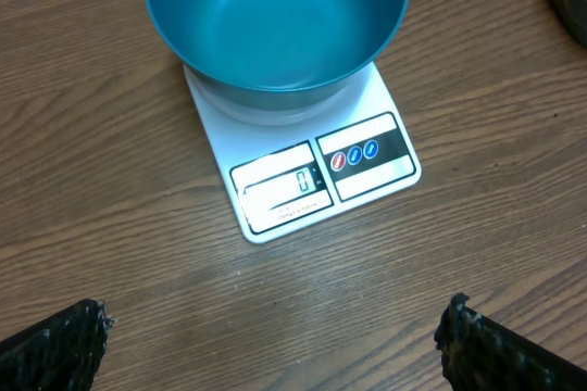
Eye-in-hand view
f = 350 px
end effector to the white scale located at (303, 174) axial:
186mm
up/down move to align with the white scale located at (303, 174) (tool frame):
34mm down
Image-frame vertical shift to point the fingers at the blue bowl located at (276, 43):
up
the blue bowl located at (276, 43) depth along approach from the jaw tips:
236mm
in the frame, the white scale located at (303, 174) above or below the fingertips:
above
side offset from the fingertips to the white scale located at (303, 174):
21mm to the right
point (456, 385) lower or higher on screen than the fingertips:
lower
